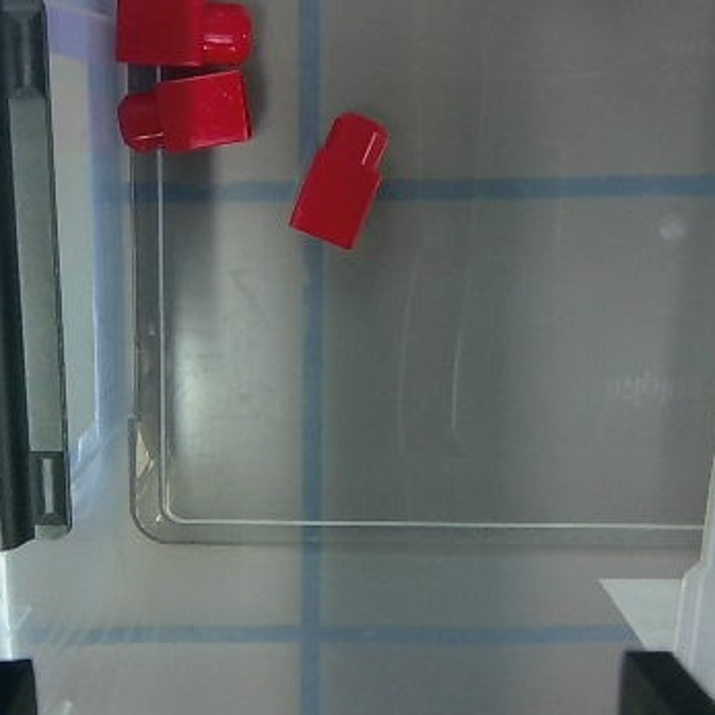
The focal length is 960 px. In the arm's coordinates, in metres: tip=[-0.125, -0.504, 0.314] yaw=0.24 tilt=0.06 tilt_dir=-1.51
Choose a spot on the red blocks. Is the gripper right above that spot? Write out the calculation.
Red blocks: at (343, 182)
Spot straight below the gripper: (285, 340)
Offset right in the picture ≈ 0.025 m
Offset up in the picture ≈ 0.077 m
Picture right, in the arm's axes = (cos(yaw), sin(yaw)) = (cos(0.24), sin(0.24)) = (0.971, 0.238)
Picture up, in the arm's axes = (-sin(yaw), cos(yaw)) = (-0.238, 0.971)
Move = offset right × picture right + offset up × picture up = 0.025 × (0.971, 0.238) + 0.077 × (-0.238, 0.971) = (0.006, 0.081) m
New position = tip + move = (-0.125, -0.504) + (0.006, 0.081) = (-0.119, -0.423) m
Length of the move = √(0.006² + 0.081²) = 0.081 m
Lined up (within 0.02 m)? 0.081 ≥ 0.02, so no
